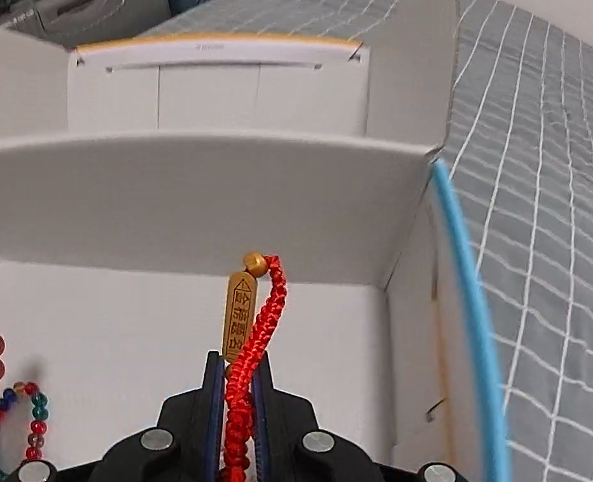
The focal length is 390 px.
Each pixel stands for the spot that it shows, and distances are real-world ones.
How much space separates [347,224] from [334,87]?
22.8 centimetres

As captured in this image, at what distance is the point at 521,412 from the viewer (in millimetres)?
218

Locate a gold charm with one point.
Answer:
(239,310)

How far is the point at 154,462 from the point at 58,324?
0.758ft

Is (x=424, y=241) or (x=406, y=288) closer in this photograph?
(x=424, y=241)

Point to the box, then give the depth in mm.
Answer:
(167, 197), 219 mm

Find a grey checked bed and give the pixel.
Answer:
(580, 172)

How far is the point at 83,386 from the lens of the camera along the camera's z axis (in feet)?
0.71

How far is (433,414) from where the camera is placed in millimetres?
157

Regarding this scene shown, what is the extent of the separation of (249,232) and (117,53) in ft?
0.99

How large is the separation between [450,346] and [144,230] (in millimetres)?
194

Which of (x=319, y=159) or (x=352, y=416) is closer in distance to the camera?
(x=319, y=159)

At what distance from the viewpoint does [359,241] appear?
0.24 metres

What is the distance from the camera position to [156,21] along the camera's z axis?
738 mm

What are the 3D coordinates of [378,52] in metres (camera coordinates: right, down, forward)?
(0.085, -0.183, 0.346)

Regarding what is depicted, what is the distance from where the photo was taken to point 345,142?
0.625ft

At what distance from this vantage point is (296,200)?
8.64 inches

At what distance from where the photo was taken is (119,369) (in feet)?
0.74

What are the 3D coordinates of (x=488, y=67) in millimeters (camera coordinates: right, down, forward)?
(364, -321, 617)

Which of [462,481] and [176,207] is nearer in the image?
[462,481]

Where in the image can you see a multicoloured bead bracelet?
(14, 430)
